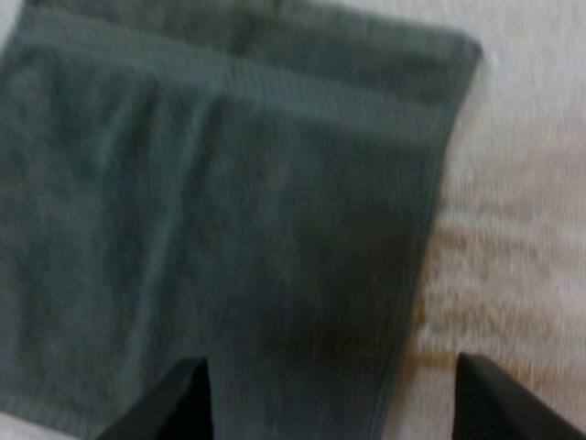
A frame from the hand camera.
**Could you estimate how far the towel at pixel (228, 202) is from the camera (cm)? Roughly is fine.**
33 cm.

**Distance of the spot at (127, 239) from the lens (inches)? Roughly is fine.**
13 in.

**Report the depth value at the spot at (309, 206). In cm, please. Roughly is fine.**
32 cm.

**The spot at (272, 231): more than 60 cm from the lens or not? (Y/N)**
N.

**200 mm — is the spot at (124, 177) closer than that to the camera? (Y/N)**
N.

